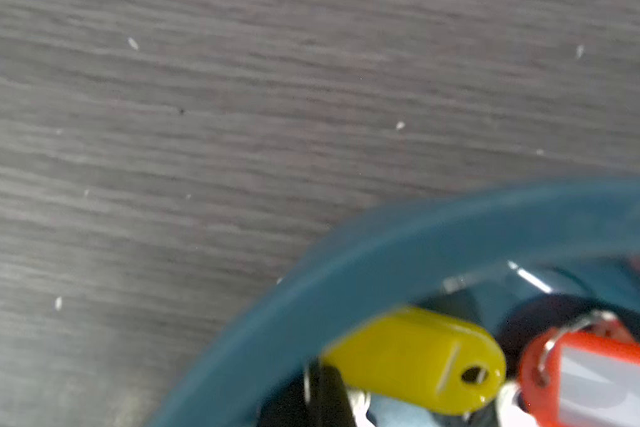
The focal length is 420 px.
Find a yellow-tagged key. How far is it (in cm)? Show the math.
Pixel: (425, 359)
Endpoints: (348, 336), (502, 382)
Size in pixels = √((502 - 348)² + (382 - 336)²) = 161 px
Real size ≈ 3.3 cm
Distance from the camera = focal length · real size / size in pixels = 420 · 3.3 / 161 = 8.6 cm
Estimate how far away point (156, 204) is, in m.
0.101
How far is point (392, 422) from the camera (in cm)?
9.6
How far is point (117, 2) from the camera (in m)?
0.098
